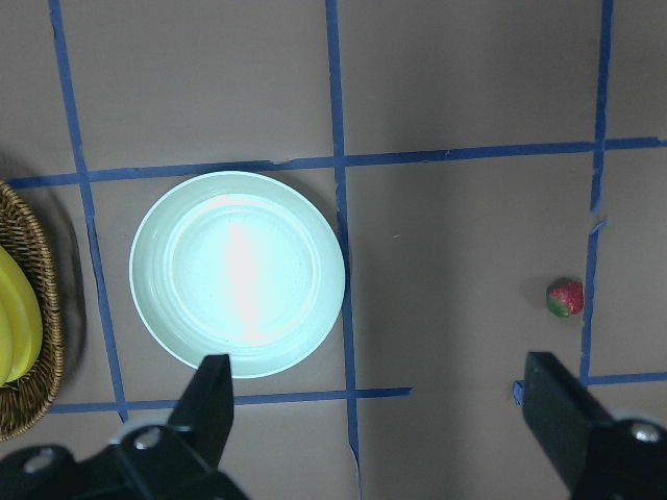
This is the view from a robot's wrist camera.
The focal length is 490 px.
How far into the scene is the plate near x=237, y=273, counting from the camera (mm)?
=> Its depth is about 467 millimeters.
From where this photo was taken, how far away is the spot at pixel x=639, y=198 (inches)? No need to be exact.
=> Around 18 inches.
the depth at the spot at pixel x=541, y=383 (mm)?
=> Close to 133 millimeters.
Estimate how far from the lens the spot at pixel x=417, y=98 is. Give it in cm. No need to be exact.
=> Somewhere near 44 centimeters.
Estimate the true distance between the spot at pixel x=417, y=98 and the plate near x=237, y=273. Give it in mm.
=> That's roughly 233 millimeters.
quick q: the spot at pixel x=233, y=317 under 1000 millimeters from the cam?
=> Yep
